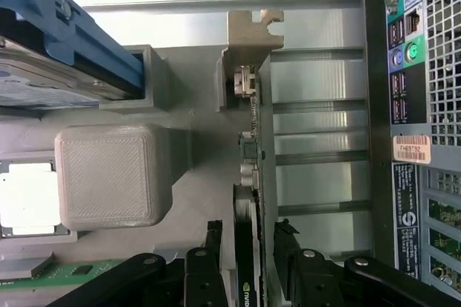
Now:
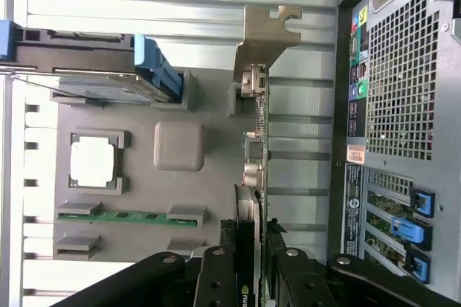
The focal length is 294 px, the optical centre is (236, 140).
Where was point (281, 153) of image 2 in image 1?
[296, 156]
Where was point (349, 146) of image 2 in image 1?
[396, 138]
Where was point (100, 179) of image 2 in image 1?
[44, 222]
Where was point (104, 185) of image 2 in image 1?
[51, 230]
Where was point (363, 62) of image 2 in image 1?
[412, 11]
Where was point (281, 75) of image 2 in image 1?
[286, 47]
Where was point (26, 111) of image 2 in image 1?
out of view
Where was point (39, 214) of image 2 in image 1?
out of view
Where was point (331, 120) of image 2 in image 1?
[365, 103]
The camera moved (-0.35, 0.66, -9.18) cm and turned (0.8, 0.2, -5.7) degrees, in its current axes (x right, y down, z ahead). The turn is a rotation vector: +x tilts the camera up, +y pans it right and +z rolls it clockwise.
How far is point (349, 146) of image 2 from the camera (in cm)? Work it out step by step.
Match in image 1: (396, 138)
Lens distortion: small
Without the rotation = (396, 138) rotated by (-0.8, -0.2, 5.7) degrees = (394, 158)
Parallax in x = 394 - 349 = 45 px
Pixels from centre = 394 - 236 = 158 px
Depth = (focal length * move right - pixels from centre * move ahead) / parallax = (294 * (-0.35) - 158 * (-9.18)) / 45 = (-102.9 - (-1450.44)) / 45 = 1347.54 / 45 = 29.9 cm
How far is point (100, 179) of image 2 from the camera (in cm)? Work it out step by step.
Match in image 1: (44, 222)
Lens distortion: small
Without the rotation = (44, 222) rotated by (-0.8, -0.2, 5.7) degrees = (34, 207)
Parallax in x = 34 - 100 = -66 px
Pixels from centre = 34 - 236 = -202 px
Depth = (focal length * move right - pixels from centre * move ahead) / parallax = (294 * (-0.35) - (-202) * (-9.18)) / (-66) = (-102.9 - 1854.36) / (-66) = -1957.26 / (-66) = 29.7 cm
